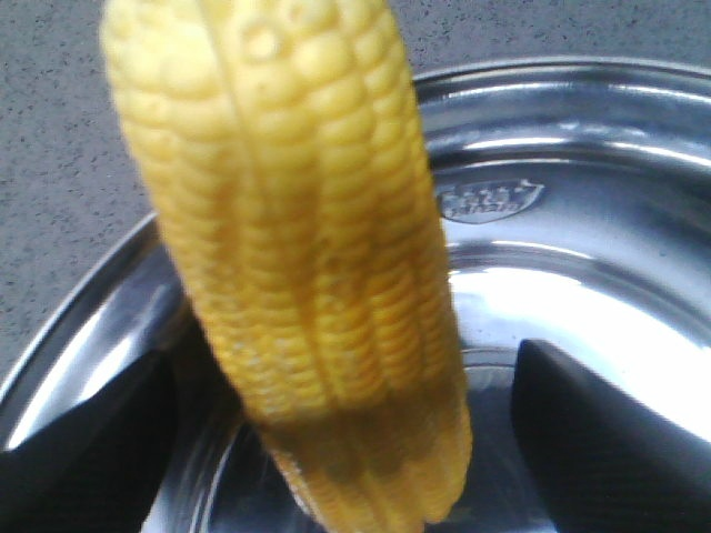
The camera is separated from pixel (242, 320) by 3.5 inches.
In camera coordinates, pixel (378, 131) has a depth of 3.0 inches.
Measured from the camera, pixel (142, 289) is 5.2 inches away.
